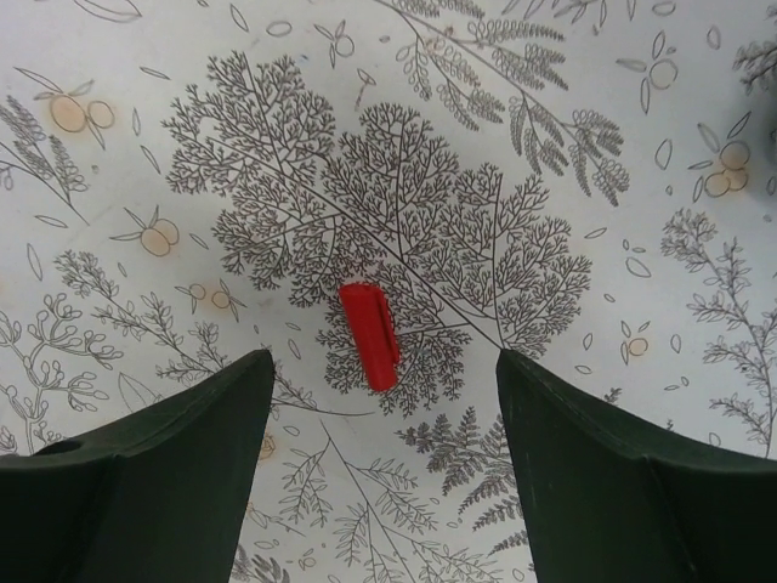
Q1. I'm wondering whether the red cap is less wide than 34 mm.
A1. Yep

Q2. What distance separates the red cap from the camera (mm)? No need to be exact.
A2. 167 mm

